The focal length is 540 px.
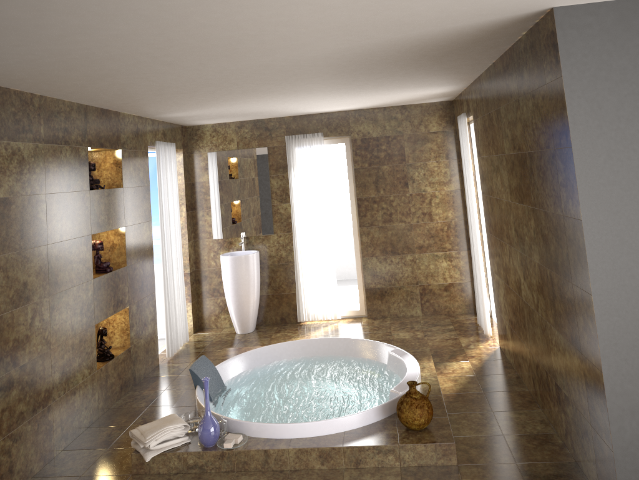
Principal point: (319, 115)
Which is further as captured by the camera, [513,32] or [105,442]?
[105,442]

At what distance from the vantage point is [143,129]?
5575 mm

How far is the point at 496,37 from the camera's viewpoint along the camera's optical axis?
332cm

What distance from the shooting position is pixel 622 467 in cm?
251

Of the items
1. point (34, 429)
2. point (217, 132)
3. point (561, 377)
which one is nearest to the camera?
point (561, 377)

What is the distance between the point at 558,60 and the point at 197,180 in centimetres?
501

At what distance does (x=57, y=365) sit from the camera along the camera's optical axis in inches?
150

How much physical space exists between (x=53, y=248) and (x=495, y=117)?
3478mm

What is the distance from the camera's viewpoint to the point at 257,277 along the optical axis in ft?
20.7

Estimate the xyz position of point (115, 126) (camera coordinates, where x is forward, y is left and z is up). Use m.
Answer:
(4.98, 1.89, -0.10)

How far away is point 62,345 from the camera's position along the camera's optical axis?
12.7 feet

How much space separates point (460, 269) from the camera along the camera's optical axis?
249 inches

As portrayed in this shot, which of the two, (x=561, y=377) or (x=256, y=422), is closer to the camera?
(x=561, y=377)

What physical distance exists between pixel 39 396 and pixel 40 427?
198 mm

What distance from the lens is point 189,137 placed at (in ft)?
22.5

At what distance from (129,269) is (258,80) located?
230cm

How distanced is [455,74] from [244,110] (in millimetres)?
2346

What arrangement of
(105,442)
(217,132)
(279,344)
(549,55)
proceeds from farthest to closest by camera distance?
(217,132) > (279,344) > (105,442) > (549,55)

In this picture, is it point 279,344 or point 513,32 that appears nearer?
point 513,32

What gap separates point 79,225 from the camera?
4249 mm

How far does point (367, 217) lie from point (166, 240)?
2338 mm

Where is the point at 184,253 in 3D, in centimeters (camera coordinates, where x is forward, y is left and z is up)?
(651, 163, -166)

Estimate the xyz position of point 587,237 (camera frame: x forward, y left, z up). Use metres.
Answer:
(2.62, -1.30, -0.59)
